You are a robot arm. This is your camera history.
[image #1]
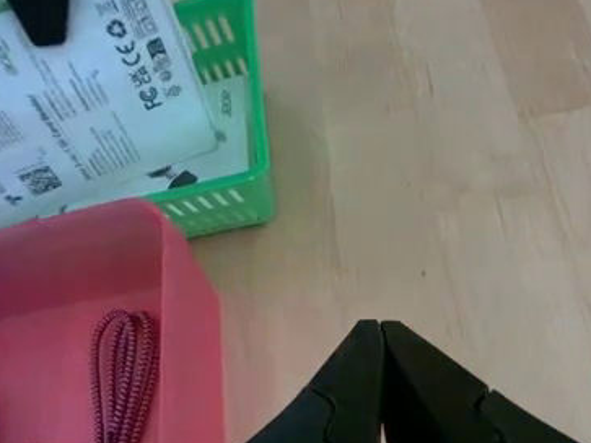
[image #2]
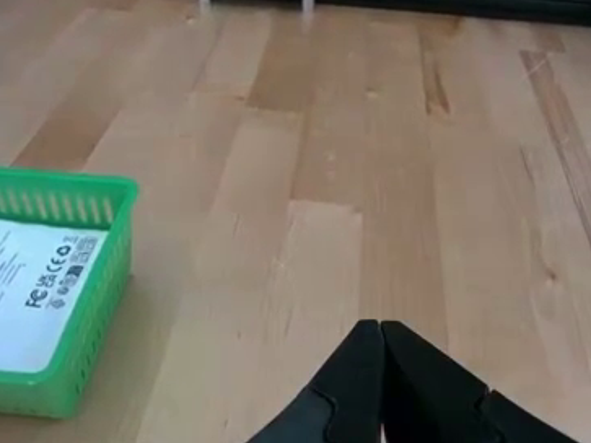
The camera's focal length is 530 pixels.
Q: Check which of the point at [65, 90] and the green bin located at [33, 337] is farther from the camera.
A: The point at [65, 90].
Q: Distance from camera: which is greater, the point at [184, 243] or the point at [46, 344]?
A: The point at [184, 243].
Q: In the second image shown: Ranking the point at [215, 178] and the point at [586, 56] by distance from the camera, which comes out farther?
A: The point at [586, 56].
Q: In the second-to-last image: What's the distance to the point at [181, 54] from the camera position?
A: 218 millimetres.
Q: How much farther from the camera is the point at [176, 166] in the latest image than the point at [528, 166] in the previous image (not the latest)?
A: 120 millimetres.
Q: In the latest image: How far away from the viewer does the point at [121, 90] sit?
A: 429 millimetres.
